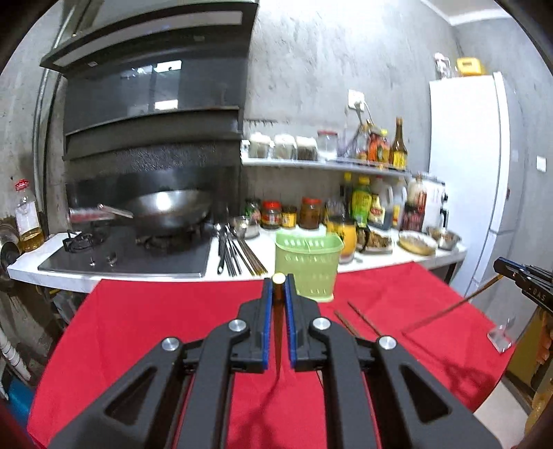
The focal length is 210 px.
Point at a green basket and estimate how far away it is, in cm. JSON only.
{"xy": [311, 259], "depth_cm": 41.5}
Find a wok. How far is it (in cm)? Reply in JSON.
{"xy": [193, 209], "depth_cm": 56.8}
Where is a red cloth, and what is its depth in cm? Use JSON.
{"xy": [121, 318], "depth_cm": 32.9}
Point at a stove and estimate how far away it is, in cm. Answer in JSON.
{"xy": [183, 261], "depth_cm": 57.4}
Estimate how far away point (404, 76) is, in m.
0.782
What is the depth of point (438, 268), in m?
0.870
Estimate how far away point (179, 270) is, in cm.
52.4
